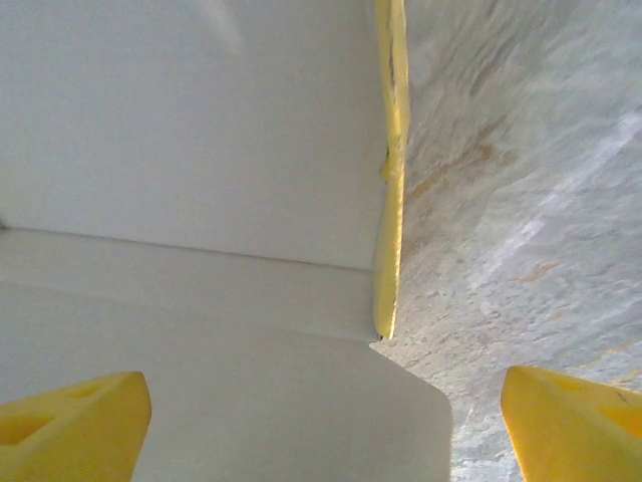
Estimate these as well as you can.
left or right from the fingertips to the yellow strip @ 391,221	Right.
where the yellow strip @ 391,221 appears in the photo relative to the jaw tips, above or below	Above.
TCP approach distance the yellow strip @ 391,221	0.06 m.
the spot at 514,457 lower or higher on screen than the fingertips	Lower.
